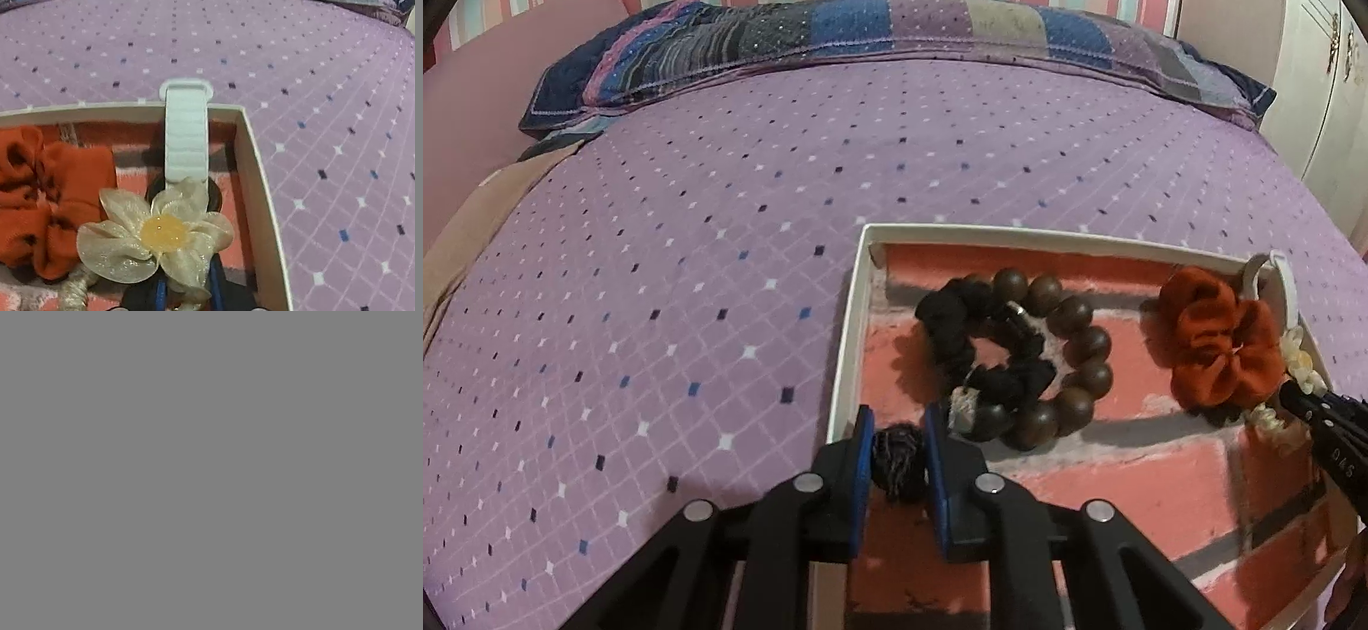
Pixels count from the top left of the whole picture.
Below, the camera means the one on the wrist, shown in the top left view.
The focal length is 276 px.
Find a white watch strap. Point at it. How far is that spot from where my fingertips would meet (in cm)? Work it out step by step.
Where the fingertips would meet: pixel (185, 271), depth: about 12.9 cm
White watch strap: pixel (186, 135), depth: about 12.8 cm
Forward = object depth - fingertip depth = 12.8 - 12.9 = -0.1 cm
Right of the fingertips: about 0.1 cm
Down from the fingertips: about -6.5 cm
Distance = sqrt(forward^2 + right^2 + down^2) = sqrt((-0.1)^2 + 0.1^2 + (-6.5)^2) = 6.5 cm
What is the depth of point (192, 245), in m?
0.104
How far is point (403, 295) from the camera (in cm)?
12.4
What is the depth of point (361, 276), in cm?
13.5
